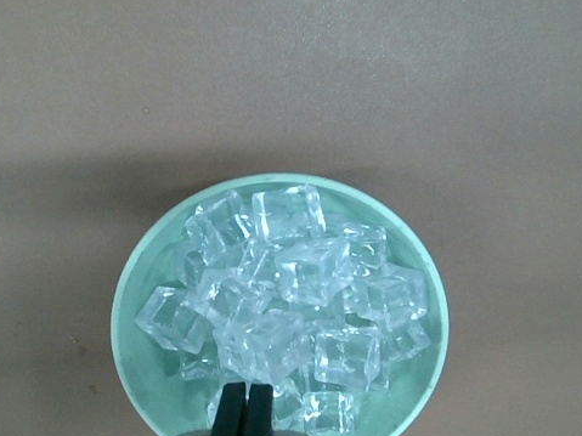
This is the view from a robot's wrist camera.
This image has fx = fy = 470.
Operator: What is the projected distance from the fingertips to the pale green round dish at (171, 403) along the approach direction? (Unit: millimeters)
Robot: Approx. 38mm.
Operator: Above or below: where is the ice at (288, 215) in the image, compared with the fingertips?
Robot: In the image, the ice at (288, 215) is above the fingertips.
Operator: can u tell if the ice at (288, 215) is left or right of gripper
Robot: Looks like right.
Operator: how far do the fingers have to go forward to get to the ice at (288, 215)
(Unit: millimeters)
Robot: Something like 26mm.
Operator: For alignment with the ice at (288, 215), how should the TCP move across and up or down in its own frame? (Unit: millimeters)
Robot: Move the gripper 15mm right and 66mm up.
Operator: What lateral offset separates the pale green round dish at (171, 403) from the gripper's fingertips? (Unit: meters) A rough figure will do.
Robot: Around 0.04m left.
